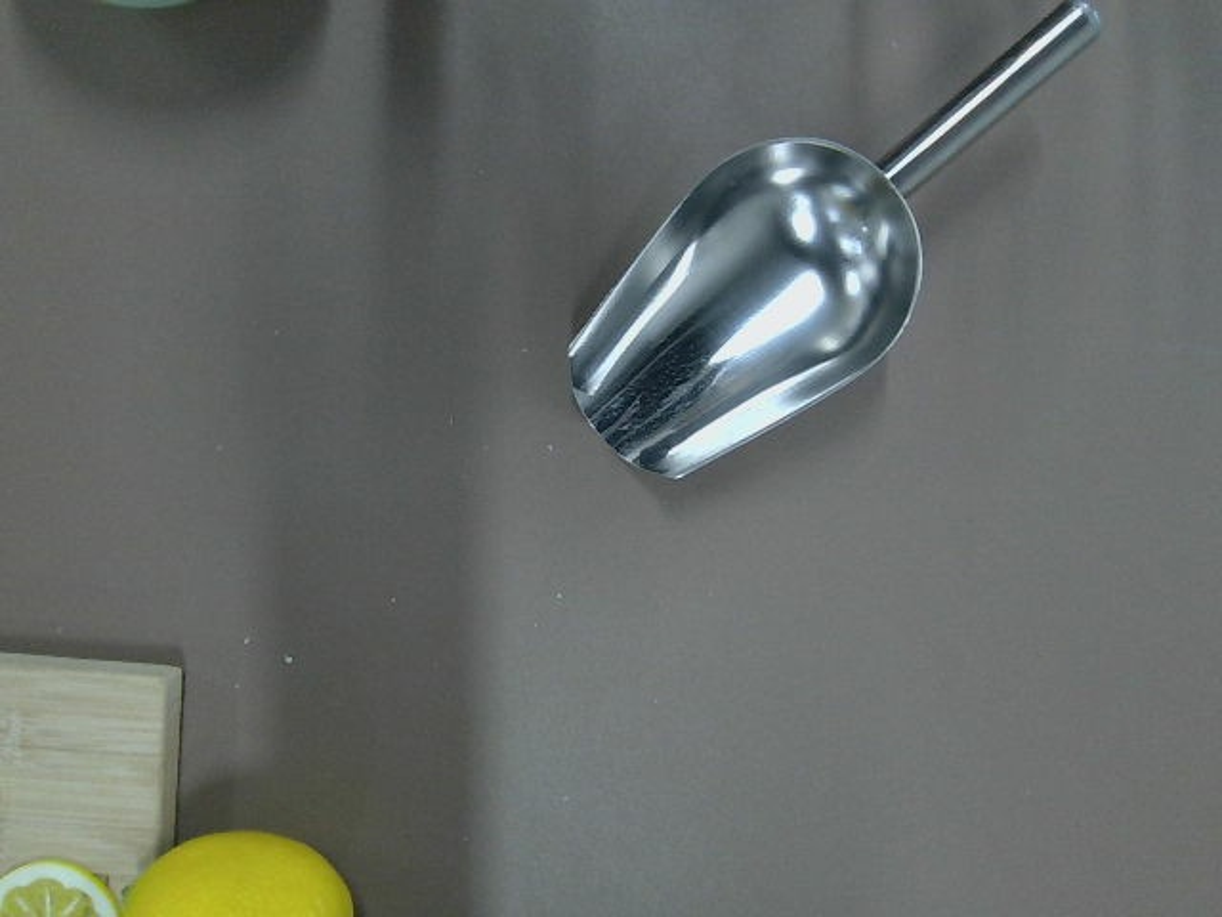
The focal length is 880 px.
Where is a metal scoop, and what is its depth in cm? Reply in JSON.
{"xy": [747, 331], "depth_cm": 35.2}
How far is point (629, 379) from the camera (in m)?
0.36
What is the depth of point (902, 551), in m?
0.38
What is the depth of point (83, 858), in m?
0.36
